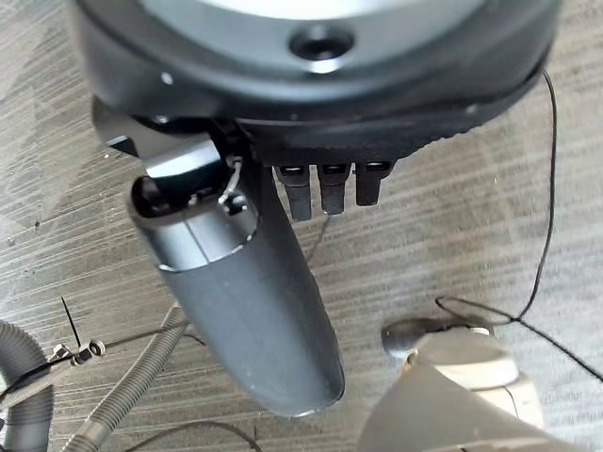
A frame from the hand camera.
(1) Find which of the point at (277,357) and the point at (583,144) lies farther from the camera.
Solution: point at (583,144)
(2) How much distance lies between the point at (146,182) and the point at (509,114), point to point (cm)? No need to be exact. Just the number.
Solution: 66
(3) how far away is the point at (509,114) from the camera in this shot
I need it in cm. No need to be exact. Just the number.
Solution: 53
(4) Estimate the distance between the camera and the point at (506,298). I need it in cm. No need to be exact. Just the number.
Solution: 51
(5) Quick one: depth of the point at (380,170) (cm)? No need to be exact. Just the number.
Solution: 11
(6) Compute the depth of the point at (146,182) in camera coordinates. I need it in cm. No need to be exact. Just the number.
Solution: 7
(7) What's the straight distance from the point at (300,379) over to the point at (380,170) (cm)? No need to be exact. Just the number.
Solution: 8
